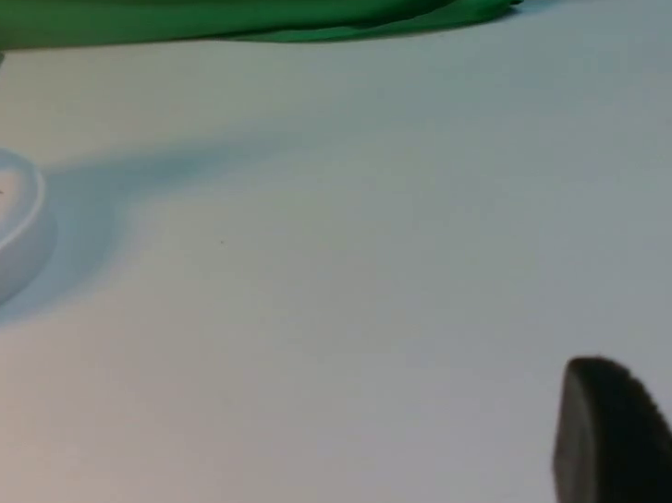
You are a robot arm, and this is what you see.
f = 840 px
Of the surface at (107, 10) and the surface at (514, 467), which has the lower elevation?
The surface at (514, 467)
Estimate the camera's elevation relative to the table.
~24.4 centimetres
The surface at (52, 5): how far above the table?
~3.5 centimetres
